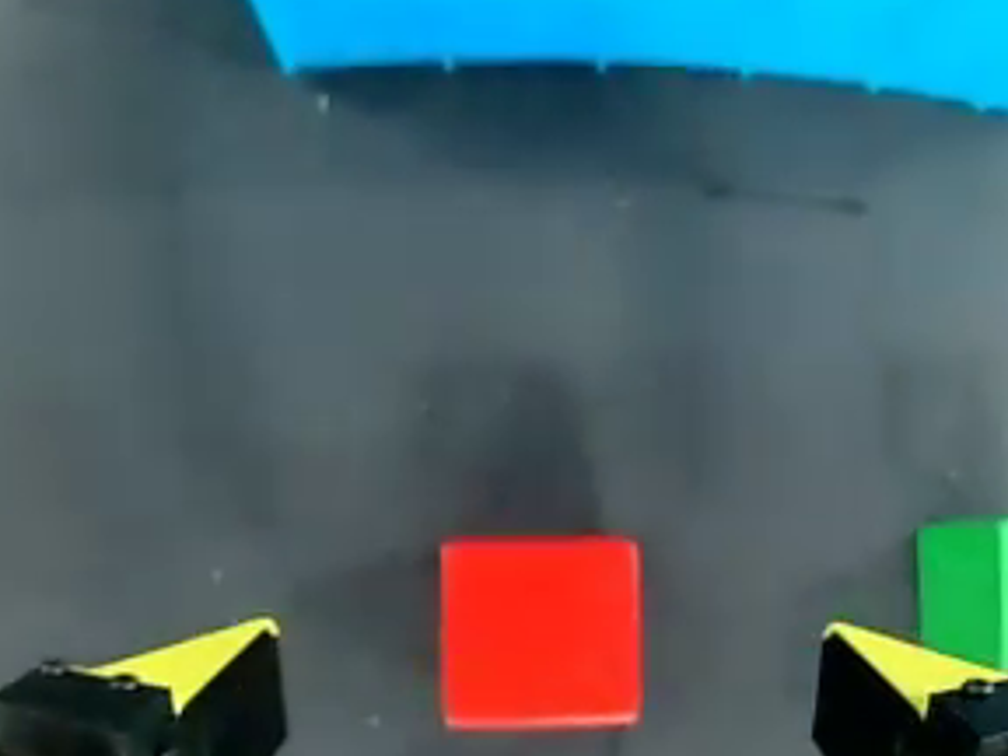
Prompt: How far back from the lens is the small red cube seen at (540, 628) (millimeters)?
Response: 106 mm from the camera.

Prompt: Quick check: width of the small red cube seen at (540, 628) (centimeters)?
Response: I'd estimate 3.1 cm.

